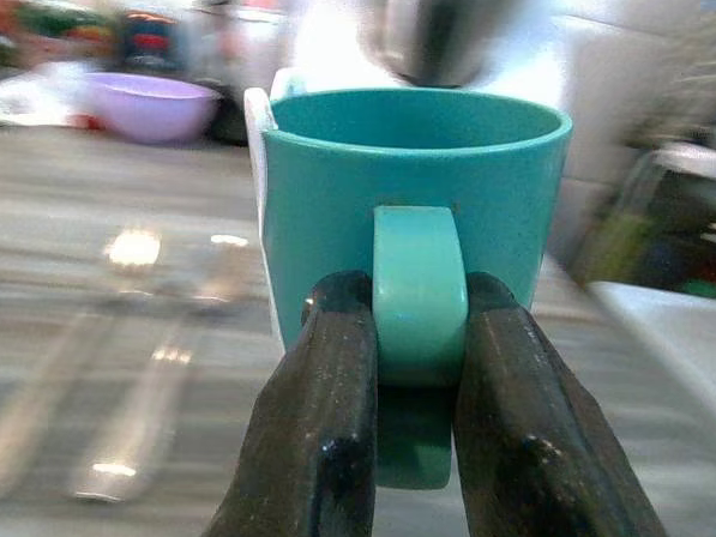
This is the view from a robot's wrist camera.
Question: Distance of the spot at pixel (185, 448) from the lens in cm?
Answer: 19.6

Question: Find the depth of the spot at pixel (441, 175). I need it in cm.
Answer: 9.2

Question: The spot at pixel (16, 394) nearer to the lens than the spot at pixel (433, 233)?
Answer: No

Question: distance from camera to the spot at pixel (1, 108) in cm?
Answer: 56.2

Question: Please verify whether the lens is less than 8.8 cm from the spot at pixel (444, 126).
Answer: No

